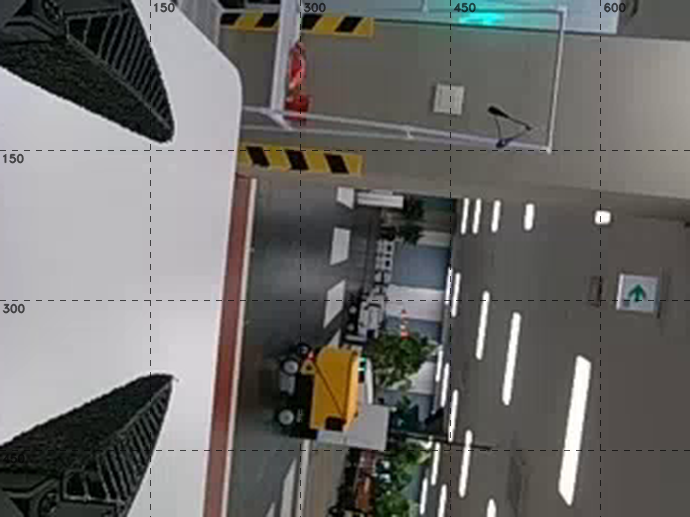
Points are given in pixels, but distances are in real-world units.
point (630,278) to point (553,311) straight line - 2.20 metres
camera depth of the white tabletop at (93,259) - 0.36 metres
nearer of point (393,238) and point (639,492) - point (639,492)
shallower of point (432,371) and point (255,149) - point (255,149)
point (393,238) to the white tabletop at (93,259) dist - 10.92 metres
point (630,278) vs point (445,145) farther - point (630,278)
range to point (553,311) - 4.98 metres
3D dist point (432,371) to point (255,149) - 9.20 metres
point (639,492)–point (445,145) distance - 2.59 metres
